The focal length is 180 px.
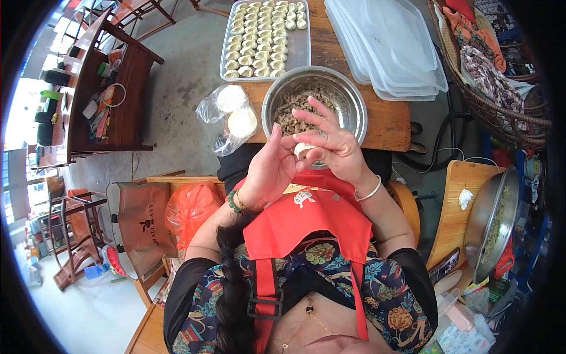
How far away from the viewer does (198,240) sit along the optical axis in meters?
0.339

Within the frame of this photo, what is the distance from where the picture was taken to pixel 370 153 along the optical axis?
19.74 inches

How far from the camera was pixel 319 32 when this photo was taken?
1.455 feet

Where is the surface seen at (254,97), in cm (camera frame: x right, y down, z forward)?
(-7.5, -21.8, 47.9)

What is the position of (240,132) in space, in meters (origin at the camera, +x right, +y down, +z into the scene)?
(-0.101, -0.104, 0.434)

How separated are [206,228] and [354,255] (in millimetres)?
282

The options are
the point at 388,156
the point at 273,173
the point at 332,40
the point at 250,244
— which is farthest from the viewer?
the point at 388,156

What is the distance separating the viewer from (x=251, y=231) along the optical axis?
0.268m

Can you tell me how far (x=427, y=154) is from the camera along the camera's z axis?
0.992 meters

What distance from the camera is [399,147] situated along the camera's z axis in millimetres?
476

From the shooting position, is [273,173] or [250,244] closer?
[250,244]

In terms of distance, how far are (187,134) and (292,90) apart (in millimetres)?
885

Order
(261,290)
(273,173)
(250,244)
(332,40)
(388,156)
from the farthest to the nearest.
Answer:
(388,156), (332,40), (273,173), (250,244), (261,290)

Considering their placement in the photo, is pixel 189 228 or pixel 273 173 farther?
pixel 189 228

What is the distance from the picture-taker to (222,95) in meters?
0.443

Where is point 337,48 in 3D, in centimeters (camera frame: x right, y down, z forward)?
(17.7, -39.5, 45.0)

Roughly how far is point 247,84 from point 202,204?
1.302 feet

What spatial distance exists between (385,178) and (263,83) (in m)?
0.496

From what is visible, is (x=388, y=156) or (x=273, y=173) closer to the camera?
(x=273, y=173)

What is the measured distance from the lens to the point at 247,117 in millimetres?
435

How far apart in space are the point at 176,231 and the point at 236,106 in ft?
1.493

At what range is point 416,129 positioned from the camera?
978mm

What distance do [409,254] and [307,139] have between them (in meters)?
0.275
